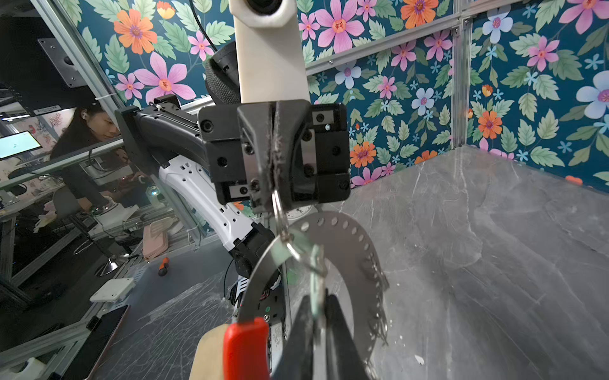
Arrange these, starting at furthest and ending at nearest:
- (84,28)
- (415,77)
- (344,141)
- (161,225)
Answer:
(161,225) > (415,77) > (84,28) > (344,141)

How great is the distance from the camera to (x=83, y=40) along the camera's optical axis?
511mm

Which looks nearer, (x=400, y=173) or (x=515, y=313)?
(x=515, y=313)

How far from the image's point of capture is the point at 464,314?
0.349 m

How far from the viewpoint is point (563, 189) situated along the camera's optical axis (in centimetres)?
49.5

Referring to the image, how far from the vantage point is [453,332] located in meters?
0.333

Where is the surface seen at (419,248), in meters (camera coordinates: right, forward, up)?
(0.223, 0.475, -0.136)

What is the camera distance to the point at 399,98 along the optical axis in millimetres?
744

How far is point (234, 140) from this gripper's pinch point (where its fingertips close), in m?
0.107

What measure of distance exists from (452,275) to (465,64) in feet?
2.157

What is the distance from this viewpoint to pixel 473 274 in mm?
397

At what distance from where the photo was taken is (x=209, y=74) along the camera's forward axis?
20.8 centimetres

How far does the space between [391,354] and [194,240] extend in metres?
0.685

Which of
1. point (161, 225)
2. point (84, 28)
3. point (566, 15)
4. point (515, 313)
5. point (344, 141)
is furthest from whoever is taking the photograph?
point (161, 225)

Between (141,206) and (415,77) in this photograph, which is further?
(141,206)

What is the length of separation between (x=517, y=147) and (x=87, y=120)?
1291 mm

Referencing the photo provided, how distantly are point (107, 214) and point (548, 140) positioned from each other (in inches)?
66.33

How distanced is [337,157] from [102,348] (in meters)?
0.694

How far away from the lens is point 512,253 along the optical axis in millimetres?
408

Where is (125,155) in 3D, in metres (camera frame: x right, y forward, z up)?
(-0.636, 0.697, 0.084)

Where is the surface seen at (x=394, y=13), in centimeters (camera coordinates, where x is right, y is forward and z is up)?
(22.2, 63.5, 47.3)

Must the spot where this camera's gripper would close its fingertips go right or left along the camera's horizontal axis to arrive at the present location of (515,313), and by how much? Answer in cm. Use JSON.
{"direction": "right", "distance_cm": 30.4}

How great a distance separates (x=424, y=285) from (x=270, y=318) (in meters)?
0.308

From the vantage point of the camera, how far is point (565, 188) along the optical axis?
0.496m

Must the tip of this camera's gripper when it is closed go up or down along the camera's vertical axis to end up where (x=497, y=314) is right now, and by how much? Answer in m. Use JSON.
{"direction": "down", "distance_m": 0.144}

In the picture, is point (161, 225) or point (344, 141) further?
point (161, 225)

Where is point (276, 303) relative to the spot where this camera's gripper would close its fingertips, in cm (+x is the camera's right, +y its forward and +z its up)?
(-9.0, 35.7, -18.9)
